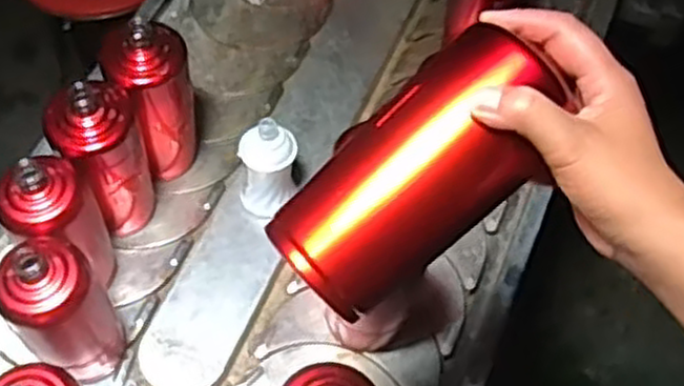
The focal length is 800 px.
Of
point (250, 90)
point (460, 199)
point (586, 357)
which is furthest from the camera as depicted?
point (586, 357)

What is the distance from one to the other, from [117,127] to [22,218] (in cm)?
11.8

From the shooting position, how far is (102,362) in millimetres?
737

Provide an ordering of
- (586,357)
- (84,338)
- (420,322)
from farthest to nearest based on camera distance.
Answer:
(586,357) > (420,322) > (84,338)

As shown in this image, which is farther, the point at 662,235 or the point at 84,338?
the point at 84,338

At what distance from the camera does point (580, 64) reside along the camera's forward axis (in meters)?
0.437

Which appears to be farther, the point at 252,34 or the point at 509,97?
the point at 252,34

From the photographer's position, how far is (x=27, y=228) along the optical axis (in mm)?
679

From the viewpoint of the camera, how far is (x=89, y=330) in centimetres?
72.8

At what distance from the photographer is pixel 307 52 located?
101.0cm

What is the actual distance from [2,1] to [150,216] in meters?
1.396

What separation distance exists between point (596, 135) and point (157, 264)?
1.779 ft

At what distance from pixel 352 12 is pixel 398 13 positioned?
6.0cm

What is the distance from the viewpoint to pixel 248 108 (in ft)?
3.171

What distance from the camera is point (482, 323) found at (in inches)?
31.99

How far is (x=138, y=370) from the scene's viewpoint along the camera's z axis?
0.757m

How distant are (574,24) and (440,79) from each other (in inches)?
2.88

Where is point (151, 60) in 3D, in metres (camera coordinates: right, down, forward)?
(-0.182, -0.127, 0.767)

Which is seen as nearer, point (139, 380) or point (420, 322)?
point (139, 380)

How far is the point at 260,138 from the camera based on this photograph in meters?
0.790

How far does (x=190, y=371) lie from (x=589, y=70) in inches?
19.11

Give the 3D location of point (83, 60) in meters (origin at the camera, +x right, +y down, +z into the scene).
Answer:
(-0.465, -0.239, 1.432)

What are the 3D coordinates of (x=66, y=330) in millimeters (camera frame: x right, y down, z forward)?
(-249, 124, 705)
